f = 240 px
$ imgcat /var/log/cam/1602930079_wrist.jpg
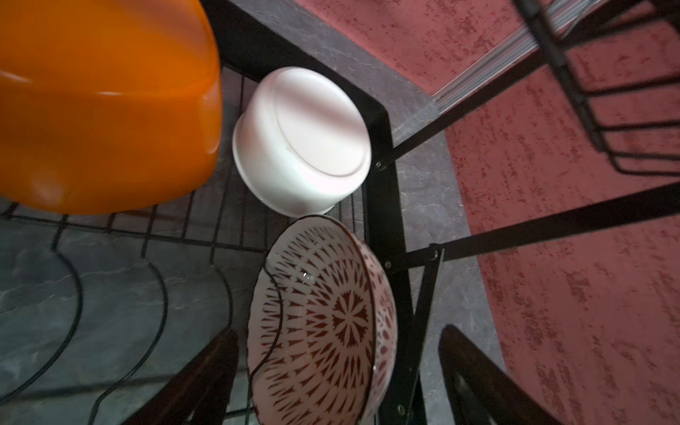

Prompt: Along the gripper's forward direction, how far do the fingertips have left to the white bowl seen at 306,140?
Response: 0.101 metres

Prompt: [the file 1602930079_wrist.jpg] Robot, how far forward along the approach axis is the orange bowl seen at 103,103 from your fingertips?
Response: 0.028 metres

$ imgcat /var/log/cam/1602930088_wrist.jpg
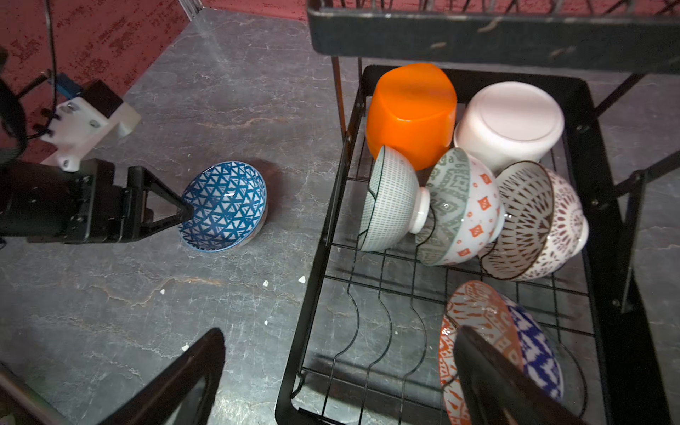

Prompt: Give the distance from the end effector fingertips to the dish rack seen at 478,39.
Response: 0.128 metres

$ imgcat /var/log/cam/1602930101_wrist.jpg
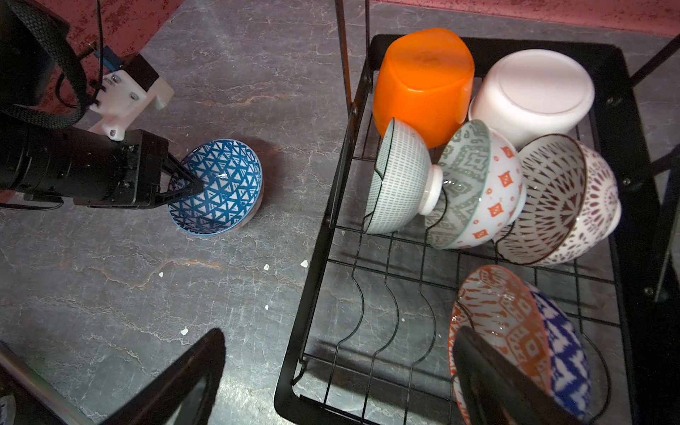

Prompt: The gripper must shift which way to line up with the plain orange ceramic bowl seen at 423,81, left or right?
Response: Right

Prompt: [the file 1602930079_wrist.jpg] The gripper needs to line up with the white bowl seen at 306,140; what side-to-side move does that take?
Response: 0.018 metres to the left

